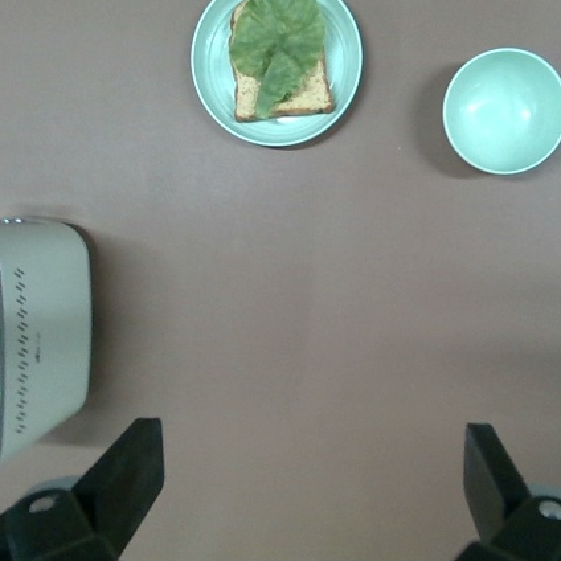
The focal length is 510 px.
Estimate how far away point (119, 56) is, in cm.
62.1
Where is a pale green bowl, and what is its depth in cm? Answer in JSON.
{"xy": [506, 105], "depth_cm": 59.7}
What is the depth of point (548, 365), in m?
0.628
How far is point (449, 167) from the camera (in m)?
0.614
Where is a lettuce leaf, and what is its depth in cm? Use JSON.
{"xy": [277, 46], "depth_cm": 58.0}
